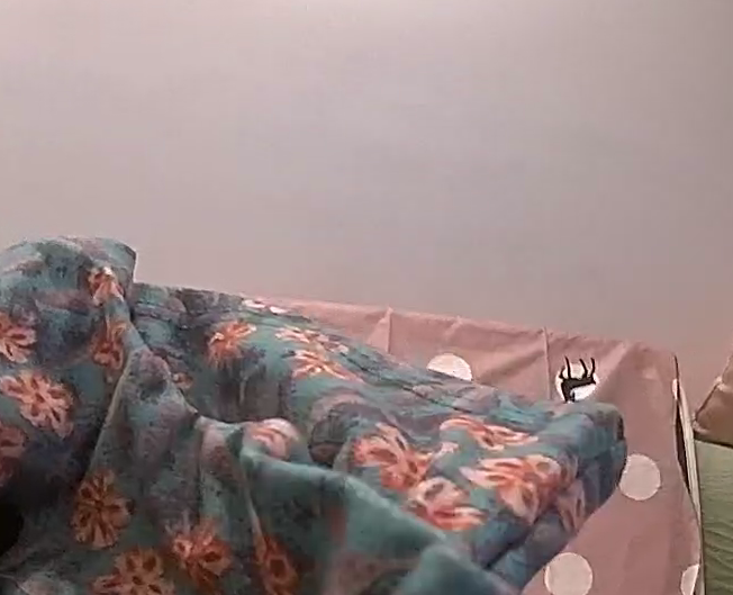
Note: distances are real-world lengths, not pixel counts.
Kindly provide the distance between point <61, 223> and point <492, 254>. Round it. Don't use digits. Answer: seventy-nine centimetres
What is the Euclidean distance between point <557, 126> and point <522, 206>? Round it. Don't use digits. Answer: seventeen centimetres
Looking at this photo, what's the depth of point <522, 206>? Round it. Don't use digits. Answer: one hundred eighteen centimetres
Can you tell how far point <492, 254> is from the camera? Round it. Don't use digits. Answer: one hundred seventeen centimetres
